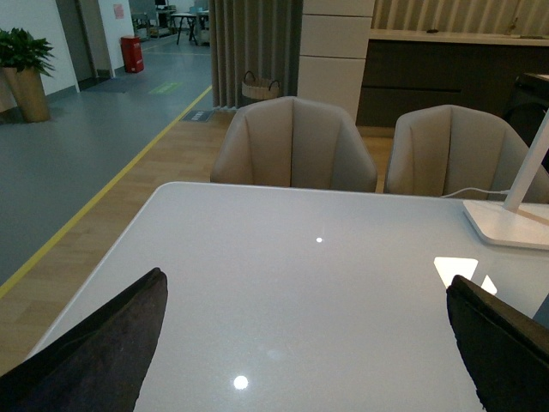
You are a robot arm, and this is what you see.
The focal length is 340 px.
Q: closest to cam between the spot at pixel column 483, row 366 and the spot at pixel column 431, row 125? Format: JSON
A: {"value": "spot at pixel column 483, row 366"}
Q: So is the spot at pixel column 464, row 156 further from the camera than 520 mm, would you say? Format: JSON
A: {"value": true}
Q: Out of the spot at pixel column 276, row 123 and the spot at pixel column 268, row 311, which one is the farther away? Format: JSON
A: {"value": "spot at pixel column 276, row 123"}
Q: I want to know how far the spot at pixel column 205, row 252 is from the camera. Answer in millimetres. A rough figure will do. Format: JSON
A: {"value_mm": 646}
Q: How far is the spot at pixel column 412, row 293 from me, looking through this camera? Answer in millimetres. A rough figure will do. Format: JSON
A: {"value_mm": 571}
